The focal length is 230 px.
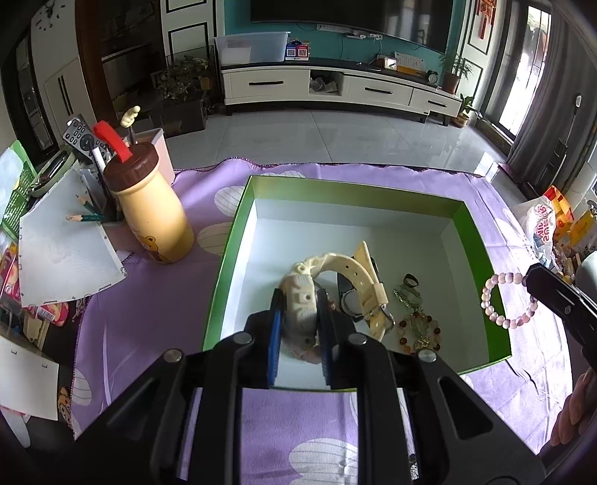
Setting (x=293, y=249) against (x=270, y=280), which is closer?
(x=270, y=280)

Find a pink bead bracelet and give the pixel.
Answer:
(509,299)

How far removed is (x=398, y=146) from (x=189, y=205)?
1.440m

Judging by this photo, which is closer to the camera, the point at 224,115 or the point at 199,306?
the point at 199,306

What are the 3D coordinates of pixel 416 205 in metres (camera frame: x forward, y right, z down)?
(0.260, 0.148, -0.039)

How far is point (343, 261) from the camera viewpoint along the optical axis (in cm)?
13.8

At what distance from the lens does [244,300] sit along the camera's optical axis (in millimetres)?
234

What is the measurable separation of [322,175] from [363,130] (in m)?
1.308

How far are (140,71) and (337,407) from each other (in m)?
3.775

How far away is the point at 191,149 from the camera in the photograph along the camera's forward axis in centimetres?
122.6

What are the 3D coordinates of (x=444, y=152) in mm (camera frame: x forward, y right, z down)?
(1403, 1115, -643)

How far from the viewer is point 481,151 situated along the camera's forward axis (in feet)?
5.155

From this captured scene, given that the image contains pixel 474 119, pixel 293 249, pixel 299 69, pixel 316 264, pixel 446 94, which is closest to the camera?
pixel 316 264

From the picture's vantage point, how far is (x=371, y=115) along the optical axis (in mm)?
1620

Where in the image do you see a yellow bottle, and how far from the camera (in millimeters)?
(155, 220), 206 millimeters

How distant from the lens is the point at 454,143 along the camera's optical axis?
5.068 feet

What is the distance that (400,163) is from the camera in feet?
4.008

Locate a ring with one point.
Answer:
[409,281]

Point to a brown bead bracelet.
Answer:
(420,330)

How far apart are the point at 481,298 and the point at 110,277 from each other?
0.427 metres

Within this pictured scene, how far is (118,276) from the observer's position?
0.204 m

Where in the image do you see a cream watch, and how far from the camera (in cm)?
[328, 278], 25.5 cm

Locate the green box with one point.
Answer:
[228,269]
